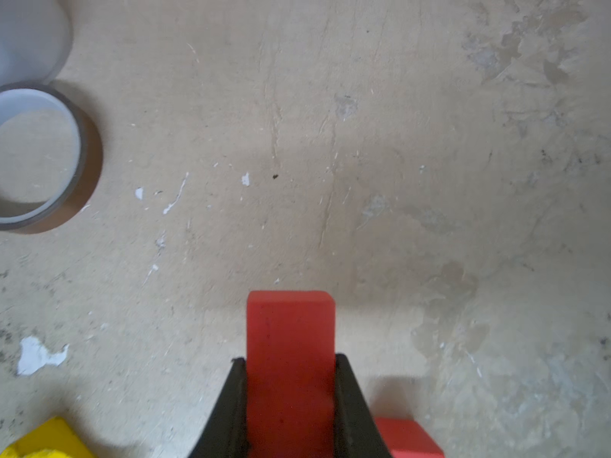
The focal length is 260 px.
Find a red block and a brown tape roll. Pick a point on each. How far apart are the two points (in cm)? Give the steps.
Red block: at (290, 361), depth ≈ 8.3 cm
Brown tape roll: at (12, 99), depth ≈ 17.1 cm
Difference across the image ≈ 21.7 cm
Depth difference = 17.1 - 8.3 = 8.8 cm
Distance = sqrt(difference across the image^2 + depth difference^2) = sqrt(21.7^2 + 8.8^2) = 23.4 cm
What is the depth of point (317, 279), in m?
0.165
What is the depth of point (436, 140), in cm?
17.9
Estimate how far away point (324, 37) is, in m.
0.191
